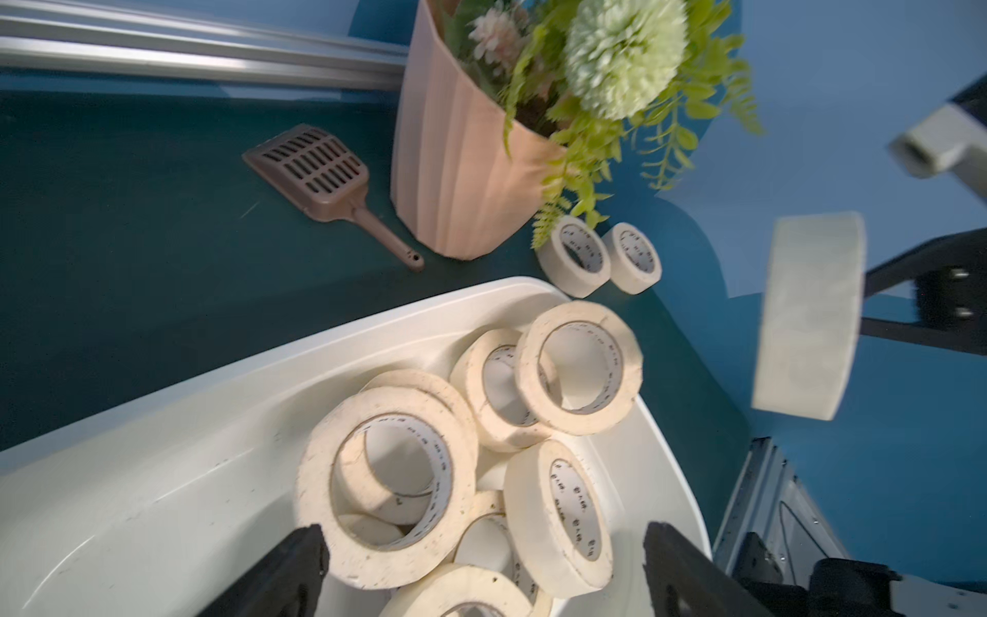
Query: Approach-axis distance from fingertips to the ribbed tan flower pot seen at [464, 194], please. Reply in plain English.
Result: That'd be 27.8 cm.
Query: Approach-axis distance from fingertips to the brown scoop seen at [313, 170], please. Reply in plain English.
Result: That'd be 29.6 cm.
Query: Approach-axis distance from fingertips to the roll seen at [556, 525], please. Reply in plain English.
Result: That'd be 10.3 cm.
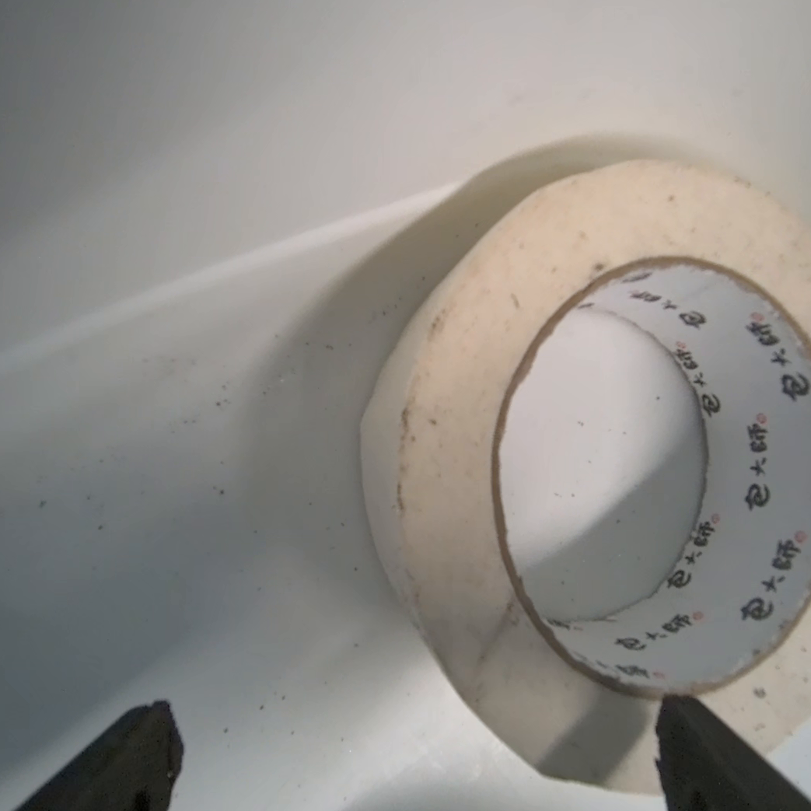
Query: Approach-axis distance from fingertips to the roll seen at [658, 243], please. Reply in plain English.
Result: That'd be 4.6 cm.
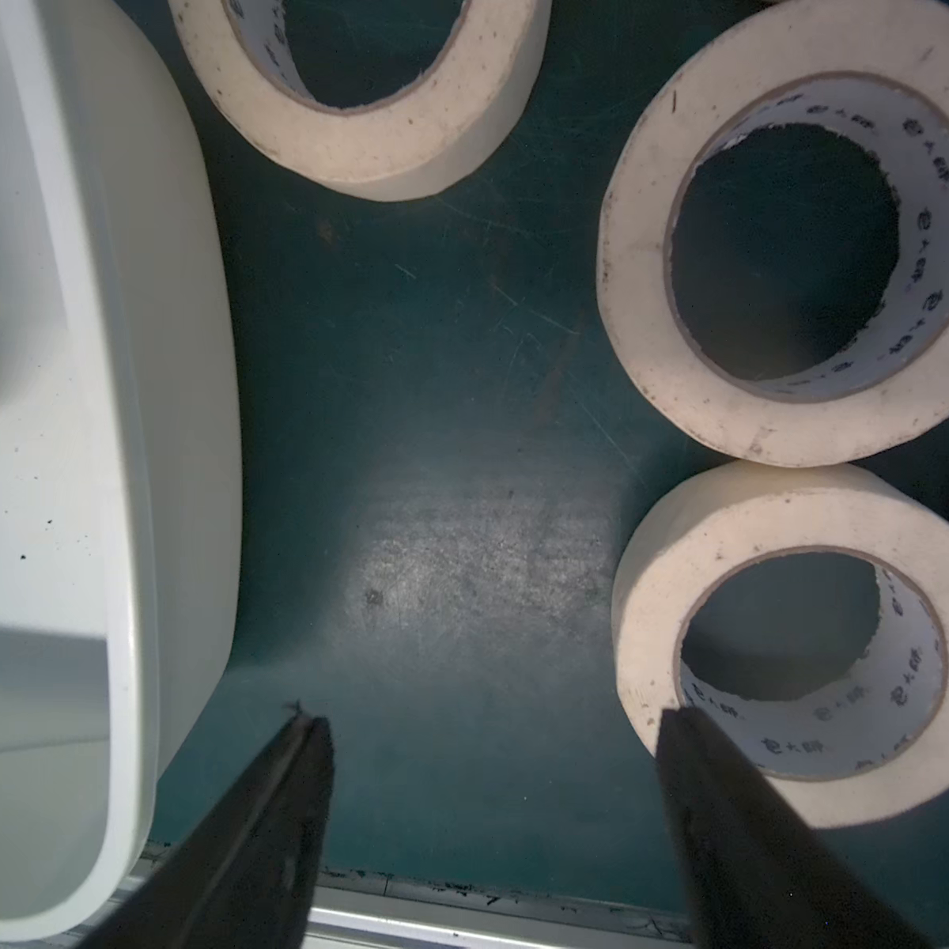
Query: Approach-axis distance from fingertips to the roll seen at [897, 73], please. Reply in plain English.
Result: That'd be 10.3 cm.
